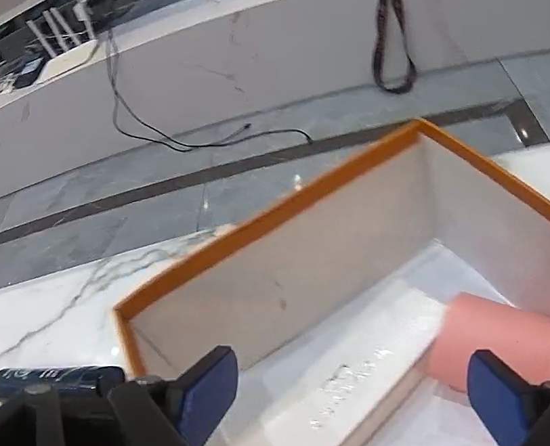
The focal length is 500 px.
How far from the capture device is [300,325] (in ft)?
1.099

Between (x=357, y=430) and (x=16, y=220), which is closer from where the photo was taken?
(x=357, y=430)

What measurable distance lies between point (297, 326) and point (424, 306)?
87mm

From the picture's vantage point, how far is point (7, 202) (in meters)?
1.572

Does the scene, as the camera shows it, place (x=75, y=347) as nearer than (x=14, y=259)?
Yes

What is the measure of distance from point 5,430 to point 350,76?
4.205ft

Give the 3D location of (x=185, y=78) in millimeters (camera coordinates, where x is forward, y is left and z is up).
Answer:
(1288, 241, 376)

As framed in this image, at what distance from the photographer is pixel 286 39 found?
1204 mm

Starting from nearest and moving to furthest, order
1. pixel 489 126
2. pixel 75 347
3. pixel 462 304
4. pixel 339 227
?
pixel 462 304 < pixel 339 227 < pixel 75 347 < pixel 489 126

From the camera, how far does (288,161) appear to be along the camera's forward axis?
46.12 inches

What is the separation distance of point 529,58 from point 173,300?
1226 mm

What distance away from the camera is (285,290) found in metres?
0.311

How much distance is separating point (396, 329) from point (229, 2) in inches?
44.81

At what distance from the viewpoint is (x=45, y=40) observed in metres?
1.382

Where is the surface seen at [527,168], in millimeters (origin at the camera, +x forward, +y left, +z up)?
(389, -211, 47)

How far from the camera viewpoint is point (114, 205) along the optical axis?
4.273ft

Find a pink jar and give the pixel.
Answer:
(498, 344)

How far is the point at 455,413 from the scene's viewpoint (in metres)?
0.270
